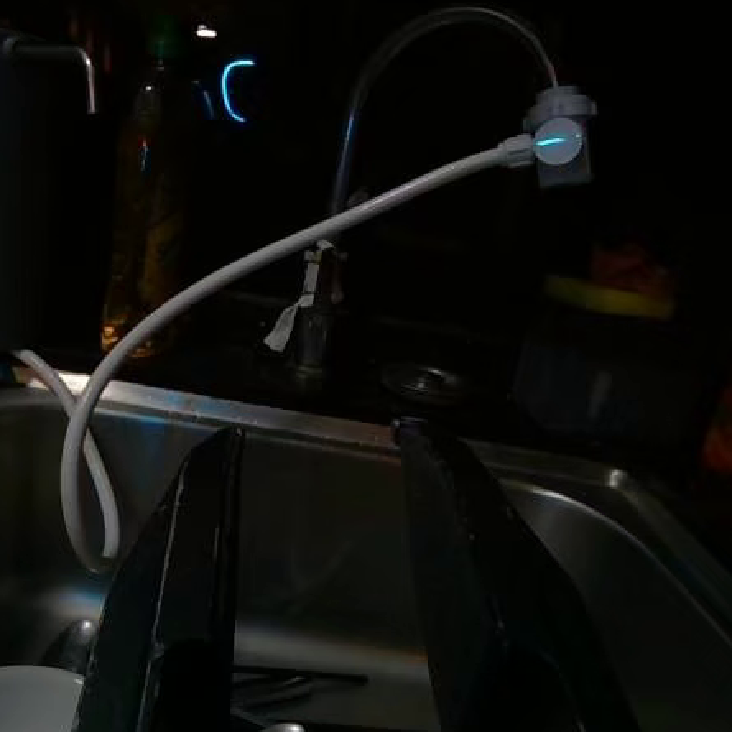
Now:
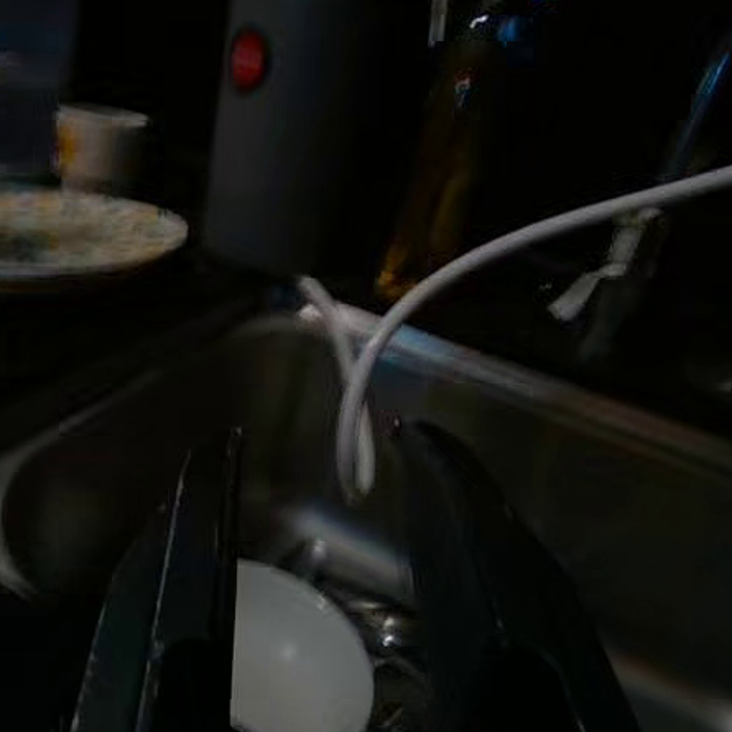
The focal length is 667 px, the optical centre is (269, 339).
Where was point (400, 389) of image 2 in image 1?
[138, 445]
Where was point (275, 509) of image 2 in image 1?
[28, 601]
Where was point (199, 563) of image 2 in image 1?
on the gripper
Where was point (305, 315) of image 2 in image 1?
[32, 388]
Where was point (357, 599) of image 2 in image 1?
hidden
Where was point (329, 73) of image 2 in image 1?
[8, 144]
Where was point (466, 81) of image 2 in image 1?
[144, 145]
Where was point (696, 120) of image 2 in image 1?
[343, 165]
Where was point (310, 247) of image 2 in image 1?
[22, 319]
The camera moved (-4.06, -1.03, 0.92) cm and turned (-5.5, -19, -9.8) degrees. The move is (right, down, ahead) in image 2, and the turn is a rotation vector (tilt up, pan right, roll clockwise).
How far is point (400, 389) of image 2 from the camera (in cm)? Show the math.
Same point in image 1: (138, 445)
Lens distortion: small
With the camera's turn undone = (138, 445) rotated by (5.5, 19, 9.8) degrees = (350, 375)
Disparity in x = 350 − 400 = -50 px
Pixels from centre = 350 − 269 = 81 px
Depth = (focal length × move right − pixels from centre × move ahead) ÷ disparity = (667 × (-4.06) − 81 × 0.92) ÷ (-50) = (-2708.02 − 74.52) ÷ (-50) = -2782.54 ÷ (-50) = 55.7 cm
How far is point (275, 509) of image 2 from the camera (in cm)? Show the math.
Same point in image 1: (28, 601)
Lens distortion: small
With the camera's turn undone = (28, 601) rotated by (5.5, 19, 9.8) degrees = (230, 492)
Disparity in x = 230 − 275 = -45 px
Pixels from centre = 230 − 269 = -39 px
Depth = (focal length × move right − pixels from centre × move ahead) ÷ disparity = (667 × (-4.06) − (-39) × 0.92) ÷ (-45) = (-2708.02 − (-35.88)) ÷ (-45) = -2672.14 ÷ (-45) = 59.4 cm
